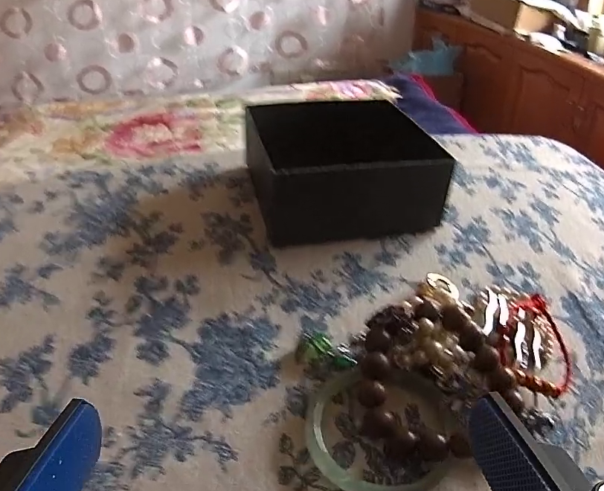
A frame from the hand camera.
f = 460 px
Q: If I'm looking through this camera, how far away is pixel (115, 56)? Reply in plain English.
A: That's 1.85 m.
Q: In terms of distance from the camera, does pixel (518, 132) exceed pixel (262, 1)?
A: Nope.
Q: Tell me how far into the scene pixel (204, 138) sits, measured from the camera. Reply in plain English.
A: 1.14 m from the camera.
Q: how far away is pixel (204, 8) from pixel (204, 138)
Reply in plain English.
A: Around 1.09 m.
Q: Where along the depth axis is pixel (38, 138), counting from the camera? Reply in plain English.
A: I'd estimate 1.11 m.
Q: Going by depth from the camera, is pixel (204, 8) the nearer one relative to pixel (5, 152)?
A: Nope.
